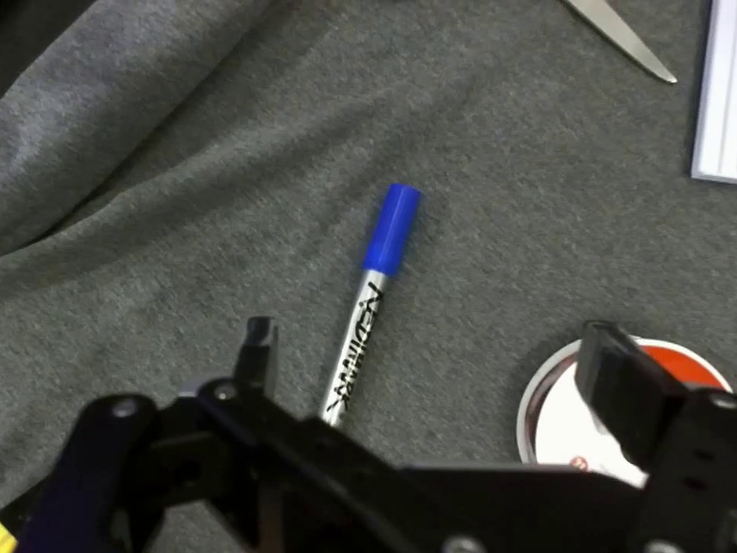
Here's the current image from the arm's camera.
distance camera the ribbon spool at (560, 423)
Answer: Approximately 0.272 meters
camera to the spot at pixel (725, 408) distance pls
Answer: Approximately 0.117 meters
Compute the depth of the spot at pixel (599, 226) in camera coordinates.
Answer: Approximately 0.303 meters
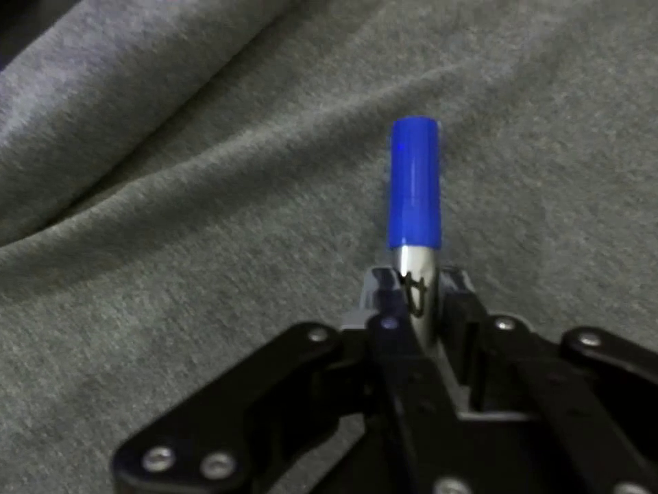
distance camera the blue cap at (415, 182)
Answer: Approximately 0.172 meters
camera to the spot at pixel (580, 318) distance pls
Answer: Approximately 0.193 meters
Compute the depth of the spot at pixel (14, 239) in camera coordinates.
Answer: Approximately 0.196 meters
